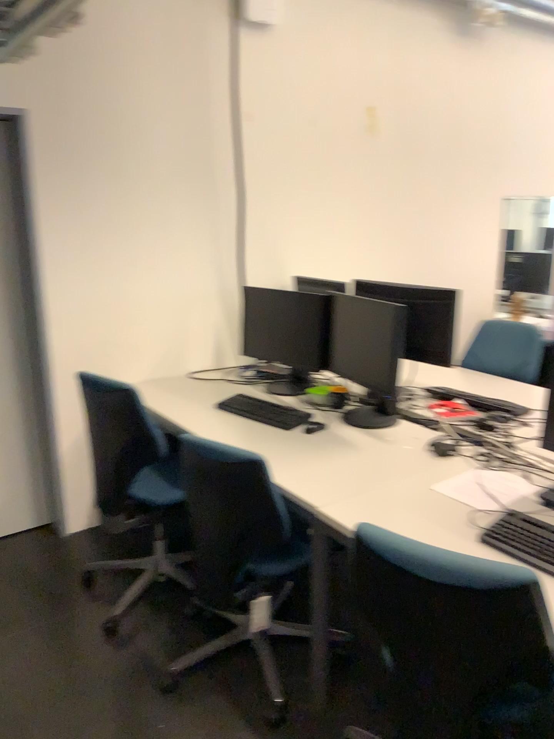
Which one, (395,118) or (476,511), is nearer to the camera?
(476,511)

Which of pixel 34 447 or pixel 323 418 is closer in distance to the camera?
pixel 323 418

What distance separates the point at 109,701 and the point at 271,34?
3125mm

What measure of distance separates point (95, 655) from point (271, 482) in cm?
98

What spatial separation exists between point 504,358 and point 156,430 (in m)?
2.02

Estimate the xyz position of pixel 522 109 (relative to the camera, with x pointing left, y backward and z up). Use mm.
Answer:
(-1791, -4469, 1828)

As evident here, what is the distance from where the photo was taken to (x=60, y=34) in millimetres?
2510

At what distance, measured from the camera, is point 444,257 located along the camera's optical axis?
4320 millimetres

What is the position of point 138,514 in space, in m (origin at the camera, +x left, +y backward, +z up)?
(0.57, -2.55, -0.63)

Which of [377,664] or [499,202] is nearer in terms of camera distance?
[377,664]

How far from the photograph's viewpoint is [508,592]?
1086 mm

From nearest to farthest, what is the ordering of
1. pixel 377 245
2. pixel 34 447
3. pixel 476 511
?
1. pixel 476 511
2. pixel 34 447
3. pixel 377 245

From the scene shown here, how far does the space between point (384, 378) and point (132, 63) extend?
6.06 ft

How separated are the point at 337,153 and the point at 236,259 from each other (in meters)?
0.91

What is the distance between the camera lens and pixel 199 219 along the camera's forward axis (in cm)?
319

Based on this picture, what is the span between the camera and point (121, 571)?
9.07ft

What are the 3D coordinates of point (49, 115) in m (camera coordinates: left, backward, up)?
(0.98, -2.67, 1.07)

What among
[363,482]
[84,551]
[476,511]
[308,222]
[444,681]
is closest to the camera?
[444,681]

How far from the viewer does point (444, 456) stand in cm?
223

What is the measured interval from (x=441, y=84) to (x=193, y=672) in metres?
3.66

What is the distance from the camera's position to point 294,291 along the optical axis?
3.06 m

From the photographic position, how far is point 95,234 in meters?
2.90

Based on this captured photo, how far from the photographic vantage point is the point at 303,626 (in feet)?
7.64
